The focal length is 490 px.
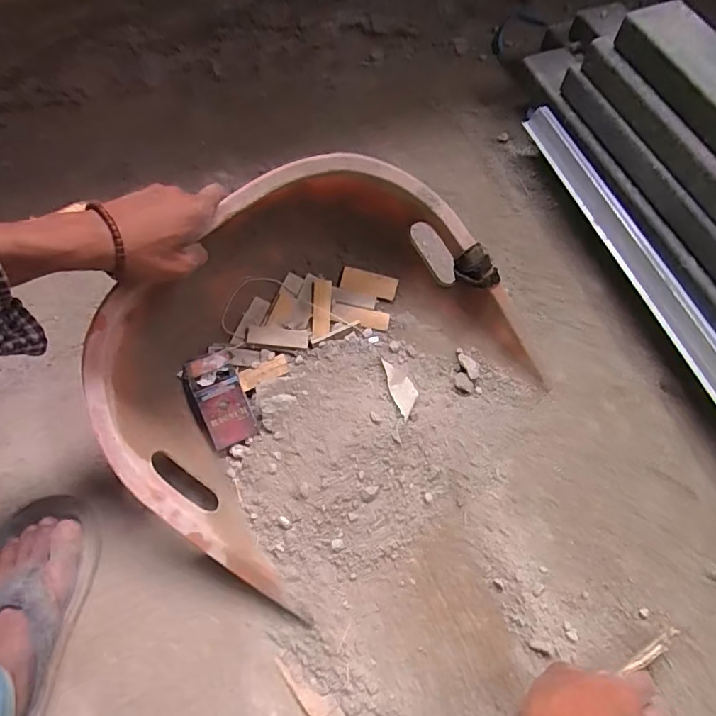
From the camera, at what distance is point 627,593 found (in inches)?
19.67

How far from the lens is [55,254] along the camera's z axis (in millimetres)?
358

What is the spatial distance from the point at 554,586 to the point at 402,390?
255 millimetres

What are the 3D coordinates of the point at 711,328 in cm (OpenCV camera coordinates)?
(40.5, -3.4, 55.8)

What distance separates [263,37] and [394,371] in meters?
0.604

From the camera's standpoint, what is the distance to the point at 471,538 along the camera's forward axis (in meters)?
0.521

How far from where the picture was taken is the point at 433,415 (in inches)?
21.29

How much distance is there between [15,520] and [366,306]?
0.454 m

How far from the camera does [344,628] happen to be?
1.584 feet

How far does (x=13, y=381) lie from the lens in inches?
23.96

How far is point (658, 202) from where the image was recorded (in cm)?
59.4

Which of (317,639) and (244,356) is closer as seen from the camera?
(317,639)

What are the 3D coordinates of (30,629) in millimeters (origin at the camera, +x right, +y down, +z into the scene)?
(-303, 252, 451)

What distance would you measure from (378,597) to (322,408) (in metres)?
0.202

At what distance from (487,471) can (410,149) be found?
50.1 cm

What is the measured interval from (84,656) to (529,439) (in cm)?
52.2

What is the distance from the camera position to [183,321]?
1.790ft

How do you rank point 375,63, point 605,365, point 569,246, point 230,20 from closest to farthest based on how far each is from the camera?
point 605,365, point 569,246, point 230,20, point 375,63

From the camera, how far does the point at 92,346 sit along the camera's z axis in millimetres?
433

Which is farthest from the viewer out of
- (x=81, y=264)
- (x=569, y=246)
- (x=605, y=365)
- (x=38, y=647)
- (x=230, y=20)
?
(x=230, y=20)

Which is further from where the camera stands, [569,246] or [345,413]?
[569,246]

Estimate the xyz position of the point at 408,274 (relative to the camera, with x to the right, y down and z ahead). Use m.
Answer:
(0.063, -0.104, 0.609)

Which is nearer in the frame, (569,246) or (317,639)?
(317,639)
